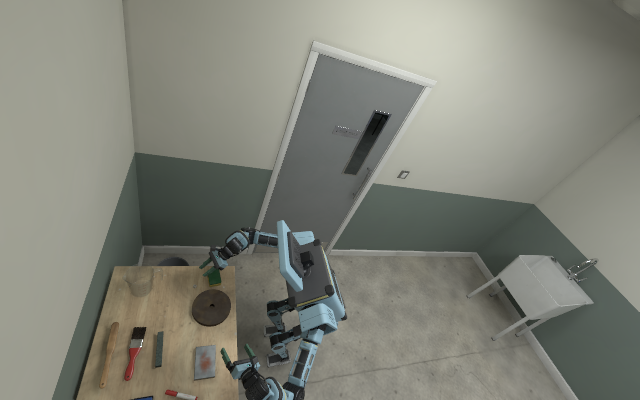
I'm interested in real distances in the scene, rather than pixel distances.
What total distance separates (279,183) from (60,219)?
4.980 ft

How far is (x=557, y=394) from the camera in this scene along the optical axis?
9.872 ft

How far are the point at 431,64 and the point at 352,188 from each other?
3.689 feet

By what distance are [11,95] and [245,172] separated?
1.555 metres

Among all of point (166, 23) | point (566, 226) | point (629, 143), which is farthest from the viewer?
point (566, 226)

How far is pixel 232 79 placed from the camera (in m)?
1.663

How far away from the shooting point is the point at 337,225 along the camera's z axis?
291.5 centimetres

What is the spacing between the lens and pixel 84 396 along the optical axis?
115.2 centimetres

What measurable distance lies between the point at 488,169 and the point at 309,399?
8.375 ft

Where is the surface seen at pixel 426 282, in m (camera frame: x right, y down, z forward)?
(1.281, 0.993, 3.491)

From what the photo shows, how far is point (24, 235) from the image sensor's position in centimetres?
71.5

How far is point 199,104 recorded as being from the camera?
5.659ft

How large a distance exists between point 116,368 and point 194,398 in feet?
1.175

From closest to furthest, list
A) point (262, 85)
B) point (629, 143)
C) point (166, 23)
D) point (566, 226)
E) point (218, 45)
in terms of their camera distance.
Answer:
point (166, 23), point (218, 45), point (262, 85), point (629, 143), point (566, 226)

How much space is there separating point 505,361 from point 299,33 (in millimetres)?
3661

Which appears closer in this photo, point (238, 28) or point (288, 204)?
point (238, 28)

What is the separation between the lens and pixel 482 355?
3.027m

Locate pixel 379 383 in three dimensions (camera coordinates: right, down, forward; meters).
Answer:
(0.505, 1.557, 2.461)

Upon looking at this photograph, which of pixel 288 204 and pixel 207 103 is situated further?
pixel 288 204

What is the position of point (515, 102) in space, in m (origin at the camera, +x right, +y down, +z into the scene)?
(1.522, -0.759, 2.259)

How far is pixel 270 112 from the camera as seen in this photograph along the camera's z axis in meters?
1.863

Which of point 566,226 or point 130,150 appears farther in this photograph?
point 566,226

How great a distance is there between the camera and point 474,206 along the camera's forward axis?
3.222 m
